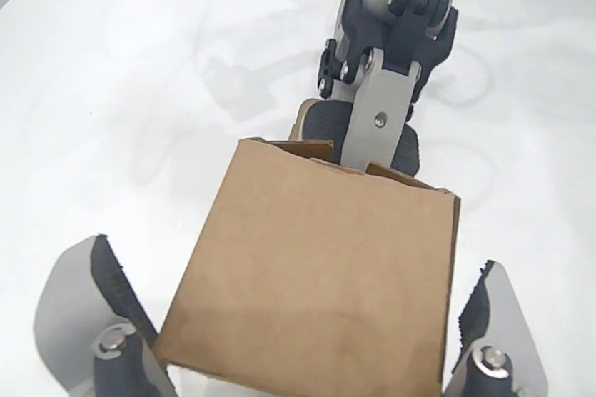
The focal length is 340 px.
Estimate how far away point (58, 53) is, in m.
0.244
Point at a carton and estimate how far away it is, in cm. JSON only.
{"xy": [316, 292], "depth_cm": 10.6}
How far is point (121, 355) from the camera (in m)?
0.075
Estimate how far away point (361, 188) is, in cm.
12.5
